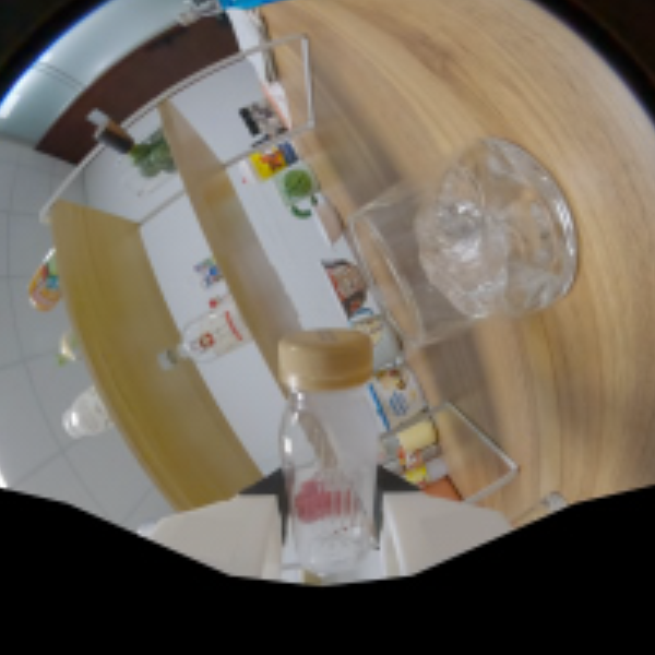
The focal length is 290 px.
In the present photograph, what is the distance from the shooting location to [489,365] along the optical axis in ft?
0.711

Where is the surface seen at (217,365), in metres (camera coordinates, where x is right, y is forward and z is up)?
(-0.852, 2.104, -0.294)

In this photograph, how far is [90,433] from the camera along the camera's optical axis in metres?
0.227

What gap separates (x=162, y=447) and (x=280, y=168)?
0.623 m

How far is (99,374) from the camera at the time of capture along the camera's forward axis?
7.92 inches

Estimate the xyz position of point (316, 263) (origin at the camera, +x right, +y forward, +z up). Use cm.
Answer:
(-8.1, 201.8, 45.8)

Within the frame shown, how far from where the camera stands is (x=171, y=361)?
0.223 metres

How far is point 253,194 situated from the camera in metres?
1.951

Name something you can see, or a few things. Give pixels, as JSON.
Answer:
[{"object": "wooden bench", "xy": [578, 93]}, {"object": "clear bottle", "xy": [325, 460]}]

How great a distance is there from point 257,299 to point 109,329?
0.601 feet

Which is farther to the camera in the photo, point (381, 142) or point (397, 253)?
point (381, 142)

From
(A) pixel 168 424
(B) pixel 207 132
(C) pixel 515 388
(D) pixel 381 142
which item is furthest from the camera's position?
(B) pixel 207 132

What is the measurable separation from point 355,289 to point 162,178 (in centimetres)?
43.9

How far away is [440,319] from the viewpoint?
0.095 meters

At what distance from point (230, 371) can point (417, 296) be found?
7.191 feet

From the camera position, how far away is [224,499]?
0.940ft

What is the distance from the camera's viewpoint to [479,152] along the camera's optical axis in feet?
0.286

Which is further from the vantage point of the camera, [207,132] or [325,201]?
[207,132]
